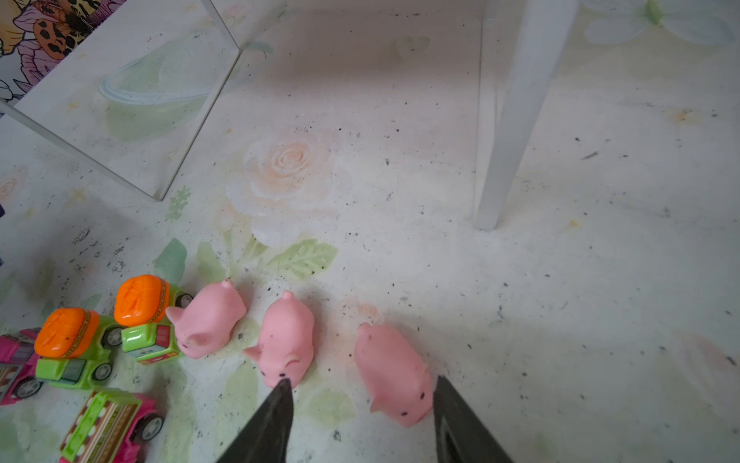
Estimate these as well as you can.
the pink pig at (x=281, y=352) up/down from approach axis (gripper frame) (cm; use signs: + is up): -2.4
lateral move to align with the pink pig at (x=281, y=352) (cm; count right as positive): -4.2
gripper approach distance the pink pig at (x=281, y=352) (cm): 3.9
